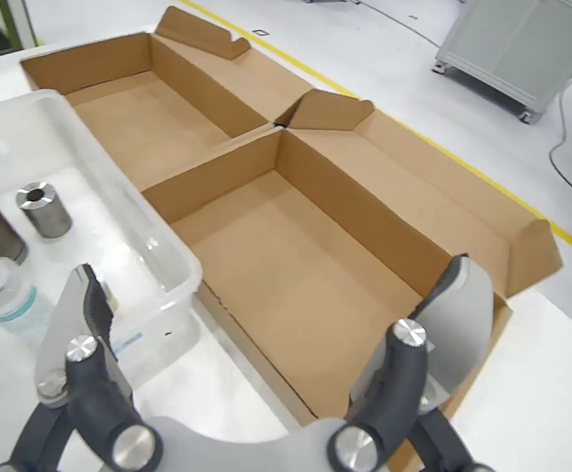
**i need the depth for the cylinder at (43, 212)**
0.273 meters.

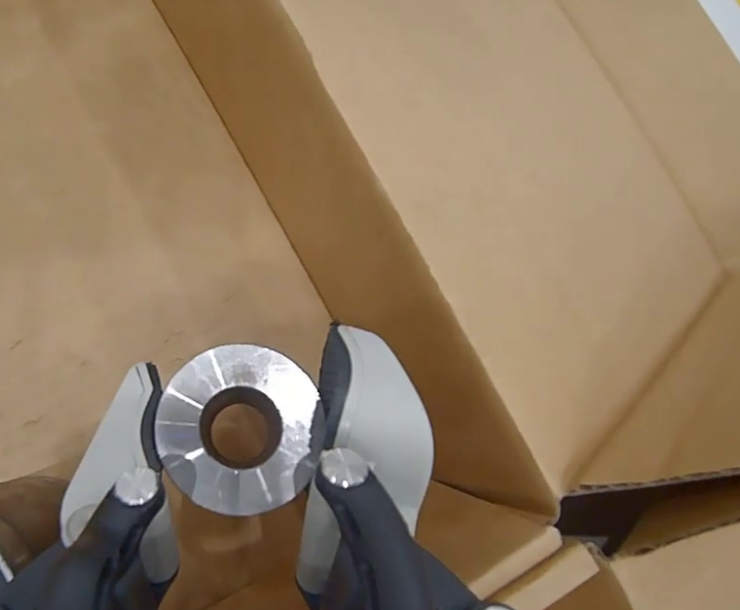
**i need the depth for the spot at pixel (646, 435)**
0.127 meters.

